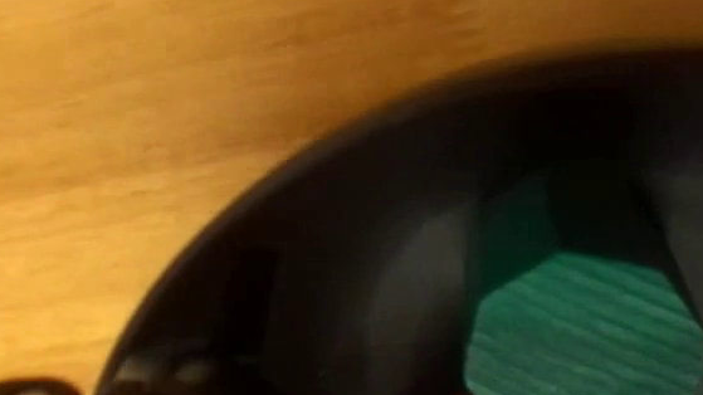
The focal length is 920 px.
Let me know the depth of pixel <296, 33>. In cm, please.
17.3 centimeters
So how far away from us is the green block at <587, 359> in this picture, in cm?
15.0 centimeters
what depth is pixel <99, 37> at
In cm, please.
17.6 centimeters
Compute the depth of pixel <643, 257> in camera coordinates. In cm, please.
14.6 centimeters
What is the Euclidean distance between the green block at <587, 359> and pixel <571, 30>, in cm?
6.0 centimeters
Please report the distance between the lens and pixel <635, 391>. In cm, please.
15.1 centimeters
What distance separates pixel <571, 30> from the camera, in cm?
16.8 centimeters
How far is pixel <689, 375> from pixel <99, 37>, in cm?
12.1 centimeters
